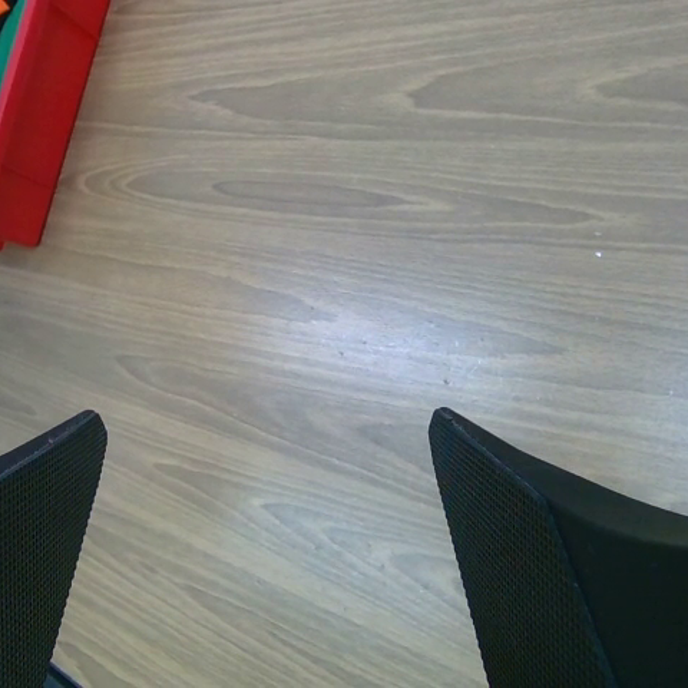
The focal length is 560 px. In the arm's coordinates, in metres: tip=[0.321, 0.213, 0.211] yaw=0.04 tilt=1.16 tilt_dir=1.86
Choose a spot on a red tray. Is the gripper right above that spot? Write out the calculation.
Red tray: pixel (22, 156)
Going straight down, the gripper lands at: (449, 447)
Error right in the picture ≈ -0.337 m
Error up in the picture ≈ 0.258 m
Picture right, in the arm's axes = (cos(yaw), sin(yaw)) = (cos(0.04), sin(0.04)) = (0.999, 0.040)
Picture up, in the arm's axes = (-sin(yaw), cos(yaw)) = (-0.040, 0.999)
Move = error right × picture right + error up × picture up = -0.337 × (0.999, 0.040) + 0.258 × (-0.040, 0.999) = (-0.347, 0.244) m
Target = tip + move = (0.321, 0.213) + (-0.347, 0.244) = (-0.026, 0.457) m
Distance to move = √((-0.347)² + 0.244²) = 0.424 m
Lined up (within 0.02 m)? 0.424 ≥ 0.02, so no
